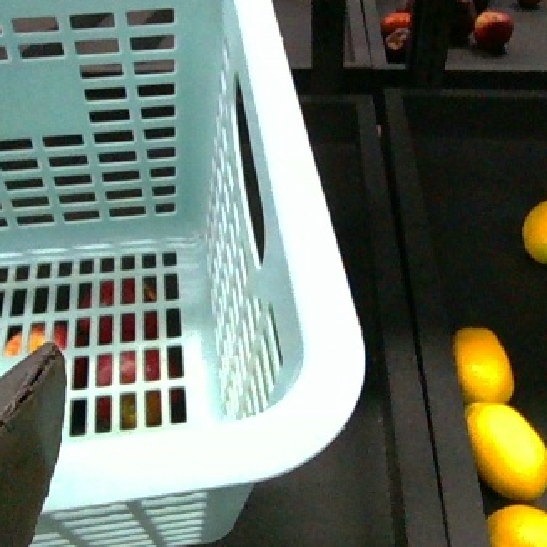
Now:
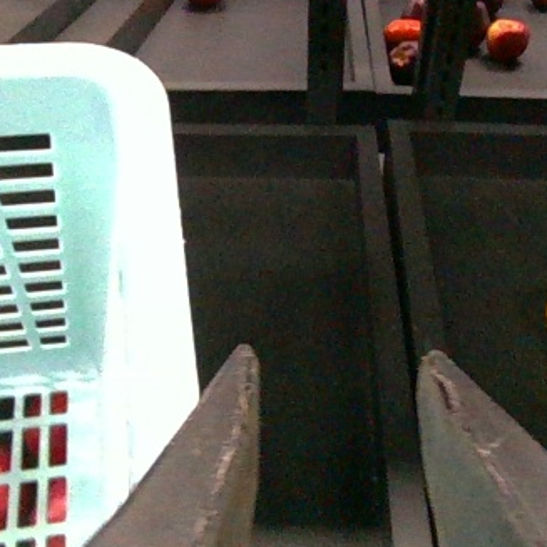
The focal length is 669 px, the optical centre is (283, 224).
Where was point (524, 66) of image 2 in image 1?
[509, 52]
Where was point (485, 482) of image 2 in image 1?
on the gripper
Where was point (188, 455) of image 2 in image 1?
on the gripper
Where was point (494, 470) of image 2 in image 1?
on the gripper
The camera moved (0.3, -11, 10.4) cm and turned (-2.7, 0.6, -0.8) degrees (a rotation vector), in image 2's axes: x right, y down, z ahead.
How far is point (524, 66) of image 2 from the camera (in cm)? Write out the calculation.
Same point in image 1: (509, 52)
Lens distortion: small
Corrected for the turn = (509, 52) rotated by (2.7, -0.6, 0.8) degrees = (507, 22)
Shift in y = 22 − 66 = -44 px
Pixels from centre = 22 − 224 = -202 px
Depth = (focal length × move down − pixels from centre × move ahead) / shift = (669 × (-11) − (-202) × 10.4) / (-44) = (-7359 − (-2100.8)) / (-44) = -5258.2 / (-44) = 119.5 cm
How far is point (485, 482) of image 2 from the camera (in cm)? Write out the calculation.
Same point in image 1: it moves with the camera, so can't triangulate
Depth by eye ≈ 7.4 cm
